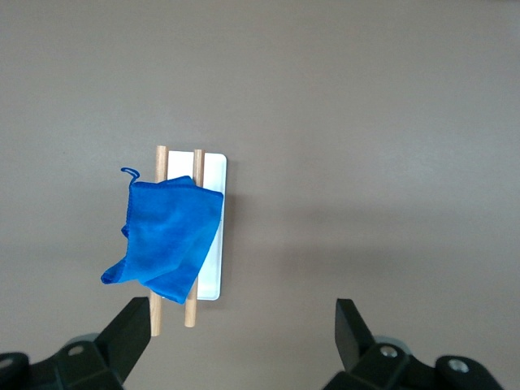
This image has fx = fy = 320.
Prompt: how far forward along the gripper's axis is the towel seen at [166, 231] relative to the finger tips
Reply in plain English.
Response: Projected onto the approach axis, the distance from the fingertips to the towel seen at [166, 231] comes to 7.6 inches.

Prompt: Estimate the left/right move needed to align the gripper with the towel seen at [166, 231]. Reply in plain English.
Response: The horizontal offset in the image from the tool tip to the towel seen at [166, 231] is 3.9 inches to the left.

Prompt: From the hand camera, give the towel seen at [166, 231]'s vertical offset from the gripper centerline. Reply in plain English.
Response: The TCP, moving up or down in the tool frame to center on the towel seen at [166, 231], needs to go 0.3 inches up.

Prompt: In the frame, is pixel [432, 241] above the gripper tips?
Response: Yes.

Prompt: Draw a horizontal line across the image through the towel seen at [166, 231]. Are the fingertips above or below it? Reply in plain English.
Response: In the image, the fingertips are below the towel seen at [166, 231].

